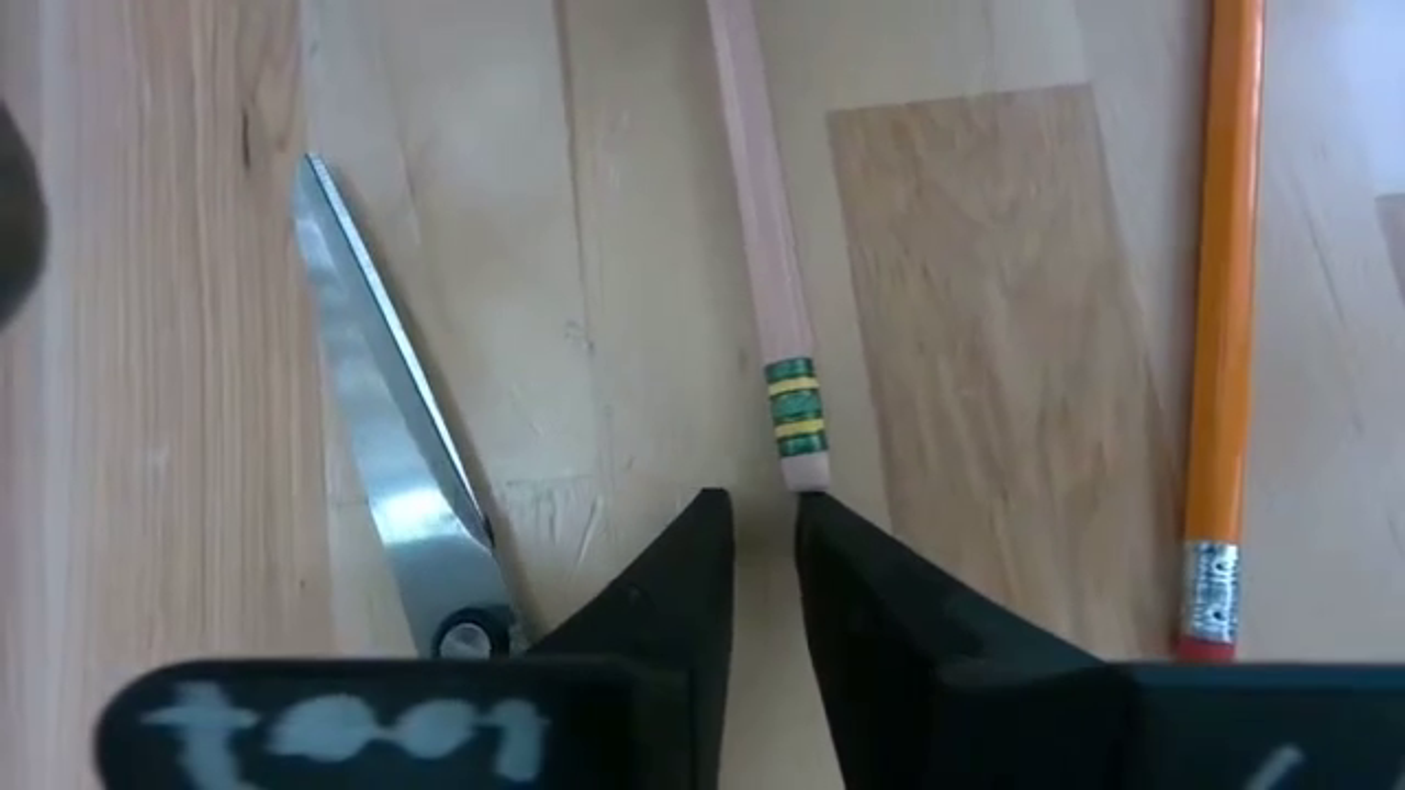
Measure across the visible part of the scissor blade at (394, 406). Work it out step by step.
Actual size ≈ 1.3 cm
Opposite edges: (346, 423), (431, 394)
Size in pixels = √((431 − 346)² + (423 − 394)²) = 90 px
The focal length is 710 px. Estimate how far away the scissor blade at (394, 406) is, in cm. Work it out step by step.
Depth = focal length × actual size / size in pixels = 710 × 1.3 / 90 = 10.3 cm
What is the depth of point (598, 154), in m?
0.111
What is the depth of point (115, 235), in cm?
10.8
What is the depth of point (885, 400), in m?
0.108
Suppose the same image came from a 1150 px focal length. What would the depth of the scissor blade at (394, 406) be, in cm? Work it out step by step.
Depth = focal length × actual size / size in pixels = 1150 × 1.3 / 90 = 16.6 cm
